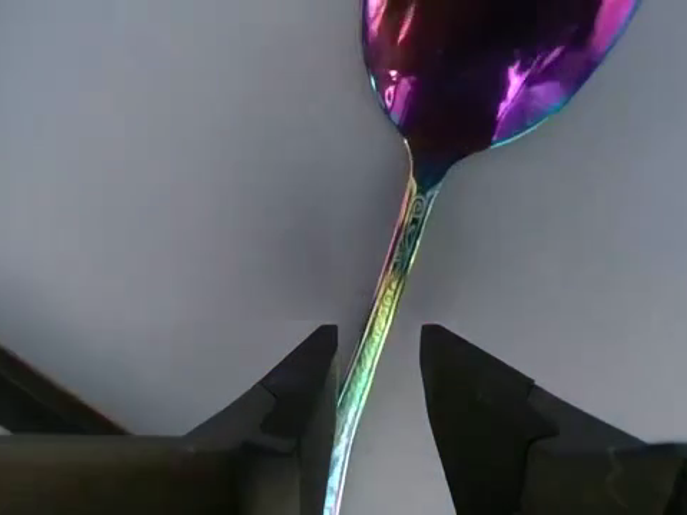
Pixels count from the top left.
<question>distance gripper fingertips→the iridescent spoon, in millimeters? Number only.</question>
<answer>64</answer>
